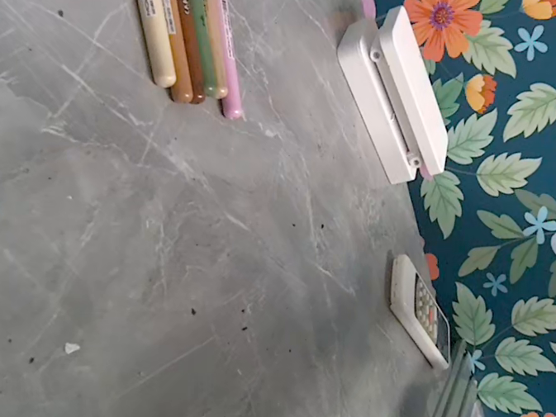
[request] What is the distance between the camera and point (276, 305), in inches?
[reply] 12.9 inches, roughly.
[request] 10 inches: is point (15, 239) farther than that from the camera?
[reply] No.
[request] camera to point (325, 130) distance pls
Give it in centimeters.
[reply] 43.9 centimeters or so.
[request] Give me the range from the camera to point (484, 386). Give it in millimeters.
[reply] Looks like 675 millimeters.
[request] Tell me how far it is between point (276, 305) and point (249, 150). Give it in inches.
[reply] They're about 3.4 inches apart.
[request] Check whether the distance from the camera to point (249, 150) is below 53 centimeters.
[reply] Yes.
